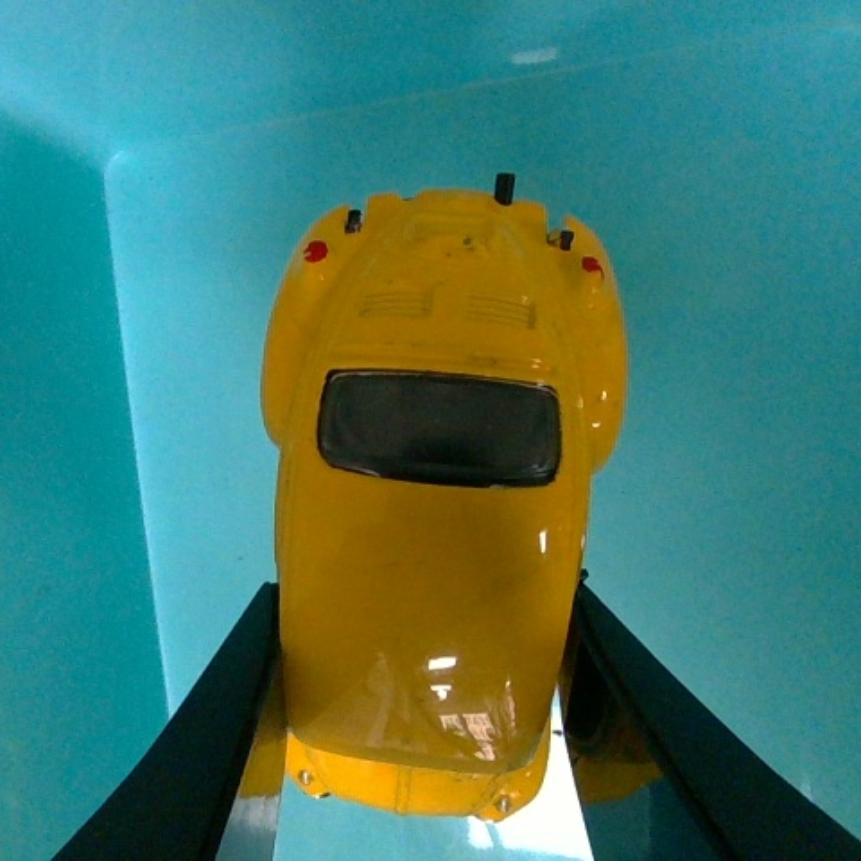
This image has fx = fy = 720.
Longest side of the toy — how long? No need to be exact. Tell me briefly.
=> Estimated 79 millimetres.
I'm curious how wide the toy is. No need to be exact. Tell me briefly.
=> That'd be about 36 millimetres.
what depth is the toy at
No need to be exact. Tell me briefly.
=> It's about 79 millimetres away.
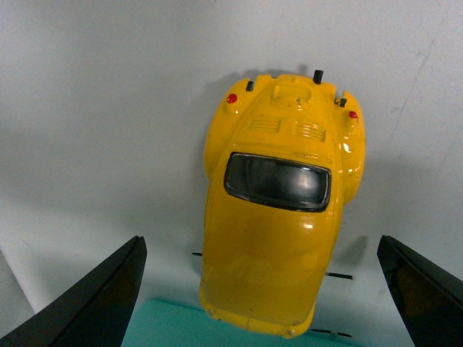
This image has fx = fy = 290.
I'm curious how wide the yellow beetle toy is. No need to be exact. Tell me briefly.
=> That'd be about 37 millimetres.
what depth is the yellow beetle toy at
No need to be exact. Tell me briefly.
=> It's about 75 millimetres away.
